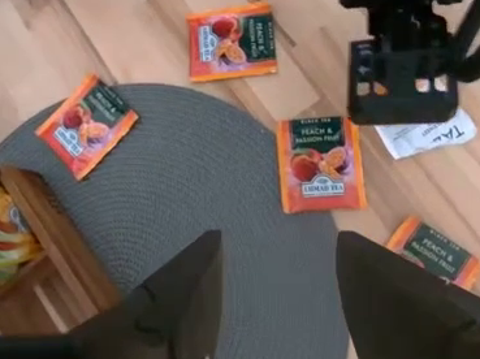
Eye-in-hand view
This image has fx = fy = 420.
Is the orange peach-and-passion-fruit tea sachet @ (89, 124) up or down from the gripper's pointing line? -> down
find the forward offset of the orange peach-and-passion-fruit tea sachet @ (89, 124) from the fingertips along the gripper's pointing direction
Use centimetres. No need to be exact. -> 27 centimetres
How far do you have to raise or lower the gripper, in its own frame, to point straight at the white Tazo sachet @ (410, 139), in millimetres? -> down by 32 millimetres
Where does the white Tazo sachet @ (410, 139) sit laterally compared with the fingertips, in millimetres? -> right by 119 millimetres
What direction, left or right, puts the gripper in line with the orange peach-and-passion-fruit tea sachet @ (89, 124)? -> left
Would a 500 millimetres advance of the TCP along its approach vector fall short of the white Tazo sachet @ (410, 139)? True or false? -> false
